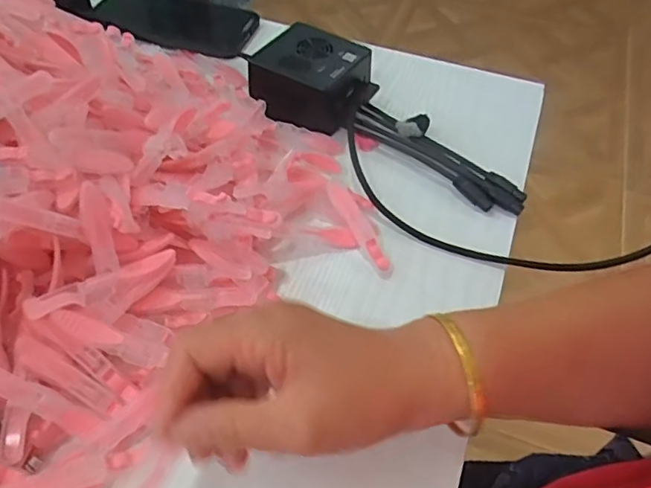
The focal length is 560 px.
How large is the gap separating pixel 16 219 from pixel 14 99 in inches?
2.95

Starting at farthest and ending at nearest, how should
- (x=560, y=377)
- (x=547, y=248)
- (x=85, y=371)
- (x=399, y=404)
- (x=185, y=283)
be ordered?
1. (x=547, y=248)
2. (x=185, y=283)
3. (x=85, y=371)
4. (x=560, y=377)
5. (x=399, y=404)

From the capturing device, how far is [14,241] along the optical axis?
11.87 inches

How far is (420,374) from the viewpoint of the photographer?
24.4cm

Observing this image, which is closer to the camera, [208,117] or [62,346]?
[62,346]

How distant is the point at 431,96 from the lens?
569 mm

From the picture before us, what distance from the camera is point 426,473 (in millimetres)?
284

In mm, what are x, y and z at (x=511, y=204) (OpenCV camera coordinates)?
(135, -28, 410)

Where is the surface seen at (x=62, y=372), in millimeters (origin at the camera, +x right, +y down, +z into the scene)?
(-134, 66, 289)

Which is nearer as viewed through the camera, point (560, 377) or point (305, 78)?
point (560, 377)

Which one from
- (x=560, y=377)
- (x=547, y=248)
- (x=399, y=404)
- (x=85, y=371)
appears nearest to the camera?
(x=399, y=404)

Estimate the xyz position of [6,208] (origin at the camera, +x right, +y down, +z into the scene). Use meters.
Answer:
(-0.158, -0.018, 0.280)

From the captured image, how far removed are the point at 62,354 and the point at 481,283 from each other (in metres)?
0.25

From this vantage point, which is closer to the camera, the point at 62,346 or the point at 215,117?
the point at 62,346

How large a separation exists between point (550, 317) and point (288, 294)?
156 millimetres

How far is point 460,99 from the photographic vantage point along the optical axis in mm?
559

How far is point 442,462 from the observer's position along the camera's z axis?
28.5cm

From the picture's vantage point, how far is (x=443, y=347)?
257 mm

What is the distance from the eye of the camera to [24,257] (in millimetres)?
312

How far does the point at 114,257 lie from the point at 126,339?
0.153ft

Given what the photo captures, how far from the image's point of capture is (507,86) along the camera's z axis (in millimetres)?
532

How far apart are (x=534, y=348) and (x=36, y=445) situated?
0.25 metres

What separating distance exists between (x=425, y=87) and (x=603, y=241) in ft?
3.96
